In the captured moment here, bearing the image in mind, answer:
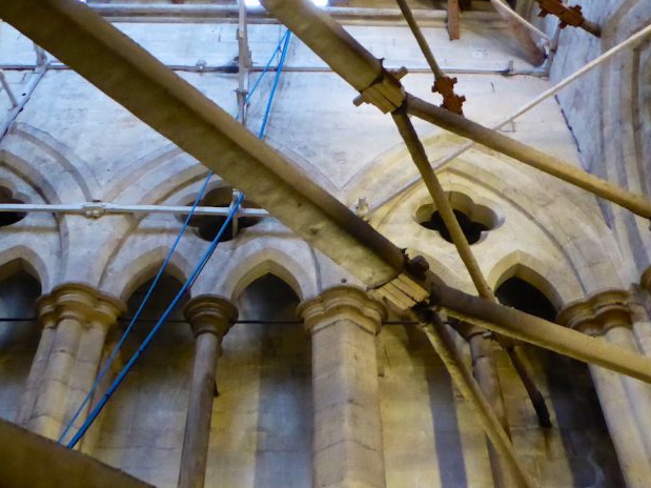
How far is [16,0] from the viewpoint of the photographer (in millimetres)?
2809

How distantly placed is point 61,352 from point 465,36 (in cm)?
546

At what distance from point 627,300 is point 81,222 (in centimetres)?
409

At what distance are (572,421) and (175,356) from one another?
118 inches

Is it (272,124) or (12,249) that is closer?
(12,249)

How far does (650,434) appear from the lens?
5106 mm

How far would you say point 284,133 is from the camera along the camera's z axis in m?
7.52

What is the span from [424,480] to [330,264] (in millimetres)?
1627

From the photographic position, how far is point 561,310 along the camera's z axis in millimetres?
6045

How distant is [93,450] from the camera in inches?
229

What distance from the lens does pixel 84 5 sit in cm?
290

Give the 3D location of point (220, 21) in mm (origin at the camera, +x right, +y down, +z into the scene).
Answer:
(-1137, -2402, 9046)

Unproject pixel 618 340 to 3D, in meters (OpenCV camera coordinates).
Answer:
(1.95, 0.64, 5.68)

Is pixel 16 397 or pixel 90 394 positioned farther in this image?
pixel 16 397

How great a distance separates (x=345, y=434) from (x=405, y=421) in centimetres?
115

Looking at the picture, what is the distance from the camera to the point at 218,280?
6230mm

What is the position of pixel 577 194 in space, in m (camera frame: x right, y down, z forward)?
(2.00, -0.40, 6.75)

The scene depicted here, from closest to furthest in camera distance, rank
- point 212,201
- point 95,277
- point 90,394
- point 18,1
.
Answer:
point 18,1 → point 90,394 → point 95,277 → point 212,201

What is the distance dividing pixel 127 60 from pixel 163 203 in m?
4.07

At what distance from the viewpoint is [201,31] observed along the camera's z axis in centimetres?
890

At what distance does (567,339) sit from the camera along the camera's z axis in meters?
3.96

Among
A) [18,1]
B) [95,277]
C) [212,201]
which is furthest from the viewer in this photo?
[212,201]

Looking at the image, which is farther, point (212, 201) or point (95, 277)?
point (212, 201)
